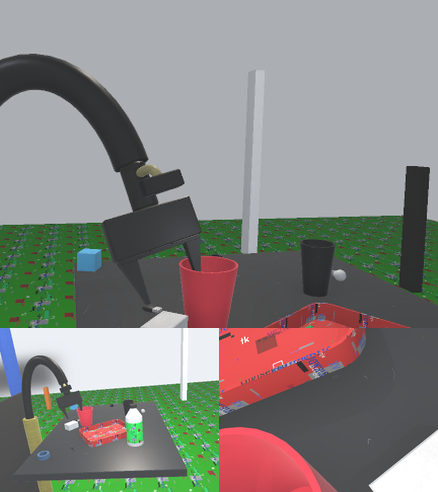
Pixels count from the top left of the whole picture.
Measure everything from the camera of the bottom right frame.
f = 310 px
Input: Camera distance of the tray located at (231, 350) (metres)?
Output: I'd estimate 0.273 m.
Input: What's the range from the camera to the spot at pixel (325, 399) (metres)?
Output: Approximately 0.232 m.
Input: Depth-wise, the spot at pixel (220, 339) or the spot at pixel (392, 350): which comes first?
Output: Closer: the spot at pixel (392, 350)
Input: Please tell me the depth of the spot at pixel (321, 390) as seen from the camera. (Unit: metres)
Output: About 0.236 m from the camera.
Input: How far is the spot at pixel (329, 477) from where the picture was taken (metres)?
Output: It's 0.212 m away.
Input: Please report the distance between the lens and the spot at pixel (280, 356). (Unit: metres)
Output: It's about 0.254 m away.
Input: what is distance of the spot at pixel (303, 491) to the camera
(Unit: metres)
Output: It's 0.210 m away.
